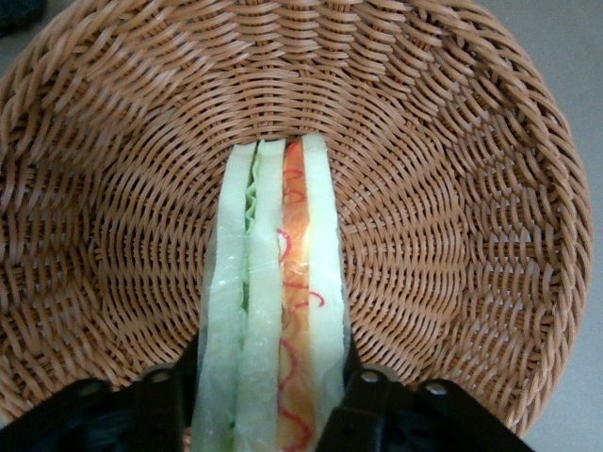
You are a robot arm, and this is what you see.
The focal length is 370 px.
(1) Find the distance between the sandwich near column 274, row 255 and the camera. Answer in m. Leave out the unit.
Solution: 0.147
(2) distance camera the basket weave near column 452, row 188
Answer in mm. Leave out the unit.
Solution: 208
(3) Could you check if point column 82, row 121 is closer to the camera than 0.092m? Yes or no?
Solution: No
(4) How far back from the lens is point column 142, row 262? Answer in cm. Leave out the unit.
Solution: 20.5
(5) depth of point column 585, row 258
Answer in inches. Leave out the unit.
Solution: 6.8
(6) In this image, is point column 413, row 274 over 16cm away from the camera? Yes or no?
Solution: Yes
